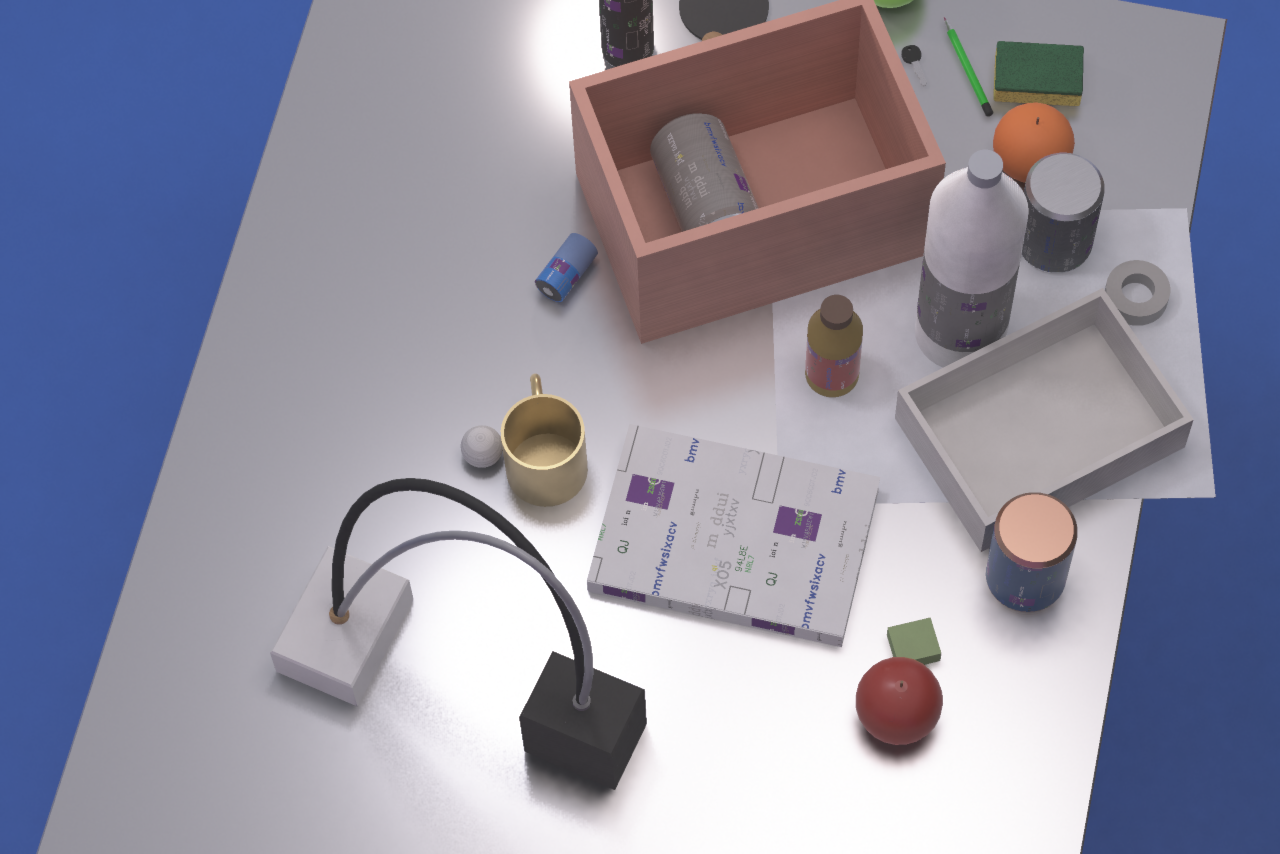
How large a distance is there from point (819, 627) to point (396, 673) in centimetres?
38.8

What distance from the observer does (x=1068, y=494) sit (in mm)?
2891

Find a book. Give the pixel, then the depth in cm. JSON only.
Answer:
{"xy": [734, 535], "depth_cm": 288.9}

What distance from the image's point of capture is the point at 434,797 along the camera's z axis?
281.2 centimetres

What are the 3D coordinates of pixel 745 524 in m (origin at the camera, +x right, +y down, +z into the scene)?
(0.097, 0.090, 2.894)

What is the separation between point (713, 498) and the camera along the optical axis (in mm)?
2906

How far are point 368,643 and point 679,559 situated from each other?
295mm

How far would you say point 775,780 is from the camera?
2812mm

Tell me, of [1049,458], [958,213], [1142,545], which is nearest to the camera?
[958,213]

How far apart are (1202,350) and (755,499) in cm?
108.4

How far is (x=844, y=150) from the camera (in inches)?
121.69

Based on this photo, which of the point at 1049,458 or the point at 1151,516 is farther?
the point at 1151,516

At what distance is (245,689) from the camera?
2861mm

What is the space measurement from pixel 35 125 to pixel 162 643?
1.289 metres

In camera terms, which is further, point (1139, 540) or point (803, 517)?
point (1139, 540)

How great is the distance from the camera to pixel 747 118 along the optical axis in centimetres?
308.2

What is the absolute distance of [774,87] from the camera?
3047 mm

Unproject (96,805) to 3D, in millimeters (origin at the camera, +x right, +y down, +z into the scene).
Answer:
(-487, 339, 2815)

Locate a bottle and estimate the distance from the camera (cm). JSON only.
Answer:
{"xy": [970, 260], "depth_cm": 279.1}
